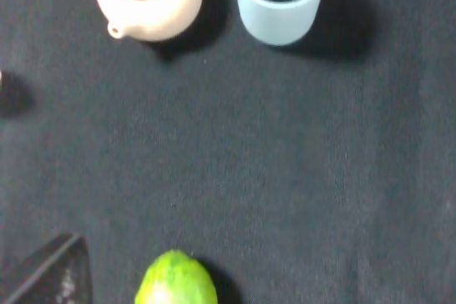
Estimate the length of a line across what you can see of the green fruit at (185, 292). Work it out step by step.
Real size ≈ 5.9 cm
Edges: (137, 292), (216, 292)
Size in the image = 216 - 137 = 79 px
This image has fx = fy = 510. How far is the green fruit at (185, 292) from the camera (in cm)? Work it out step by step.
Distance from the camera = focal length × real size / size in the image = 510 × 5.9 / 79 = 38.1 cm
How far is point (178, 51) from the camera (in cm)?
46.1
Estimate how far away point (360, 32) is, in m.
0.466
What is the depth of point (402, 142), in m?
0.450
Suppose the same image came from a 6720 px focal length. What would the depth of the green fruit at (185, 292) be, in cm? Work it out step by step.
Distance from the camera = focal length × real size / size in the image = 6720 × 5.9 / 79 = 501.9 cm
